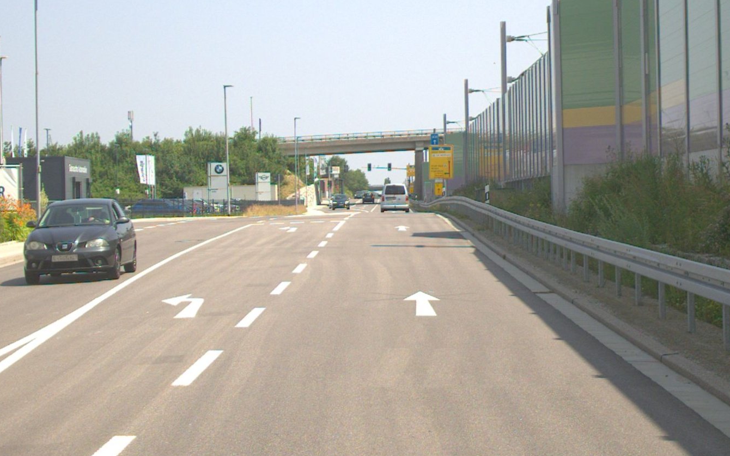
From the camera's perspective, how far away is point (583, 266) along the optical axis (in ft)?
105

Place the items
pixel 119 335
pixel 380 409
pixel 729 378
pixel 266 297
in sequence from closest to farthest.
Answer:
1. pixel 380 409
2. pixel 729 378
3. pixel 119 335
4. pixel 266 297

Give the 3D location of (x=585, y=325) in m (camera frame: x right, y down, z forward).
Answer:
(2.46, 1.08, 20.77)

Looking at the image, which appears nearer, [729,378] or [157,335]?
[729,378]

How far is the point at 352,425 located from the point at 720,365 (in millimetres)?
4702

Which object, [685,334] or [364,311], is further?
[364,311]

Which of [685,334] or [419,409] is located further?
[685,334]

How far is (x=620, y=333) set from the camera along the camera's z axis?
19.9 m

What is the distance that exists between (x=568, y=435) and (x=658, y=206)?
20.9 m

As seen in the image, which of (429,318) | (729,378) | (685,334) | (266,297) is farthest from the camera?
(266,297)

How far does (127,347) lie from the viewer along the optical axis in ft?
60.7

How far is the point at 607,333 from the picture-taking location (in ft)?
65.2

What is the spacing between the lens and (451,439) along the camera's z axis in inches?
453

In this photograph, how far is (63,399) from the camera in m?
13.9

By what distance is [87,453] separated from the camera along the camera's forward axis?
10.9m

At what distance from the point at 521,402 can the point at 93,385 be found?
3.58 meters

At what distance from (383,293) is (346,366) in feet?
33.8

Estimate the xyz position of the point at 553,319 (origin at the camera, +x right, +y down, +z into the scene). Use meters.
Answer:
(2.18, 1.05, 21.53)

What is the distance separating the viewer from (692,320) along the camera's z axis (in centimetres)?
2060

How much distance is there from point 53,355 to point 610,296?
30.1ft

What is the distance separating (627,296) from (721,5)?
11.3 meters

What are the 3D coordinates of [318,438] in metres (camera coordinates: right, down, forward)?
(-0.28, 1.28, 11.39)

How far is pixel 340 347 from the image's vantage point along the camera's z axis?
17974 millimetres
